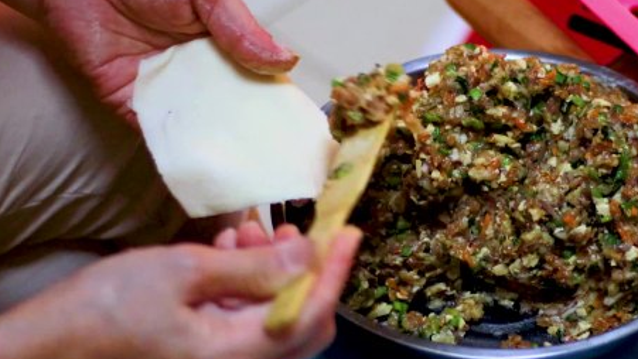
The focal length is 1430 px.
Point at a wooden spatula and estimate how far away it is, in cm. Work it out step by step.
Pixel: (333, 212)
Edge pixels: (276, 331), (392, 113)
Apparent size = √((392 − 276)² + (331 − 113)²) = 247 px
Real size ≈ 11.1 cm
Distance from the camera = focal length × real size / apparent size = 1430 × 11.1 / 247 = 64.3 cm
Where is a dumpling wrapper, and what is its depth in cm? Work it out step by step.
Pixel: (228, 132)
Edge pixels: (135, 82), (324, 181)
Apparent size = √((324 − 135)² + (181 − 82)²) = 213 px
Real size ≈ 10.5 cm
Distance from the camera = focal length × real size / apparent size = 1430 × 10.5 / 213 = 70.5 cm
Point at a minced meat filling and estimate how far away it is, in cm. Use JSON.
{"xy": [524, 204], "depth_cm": 77.8}
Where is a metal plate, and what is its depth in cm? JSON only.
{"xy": [592, 346], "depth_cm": 73.7}
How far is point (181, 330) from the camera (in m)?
0.59
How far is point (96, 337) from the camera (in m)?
0.59
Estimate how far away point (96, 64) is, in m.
0.77
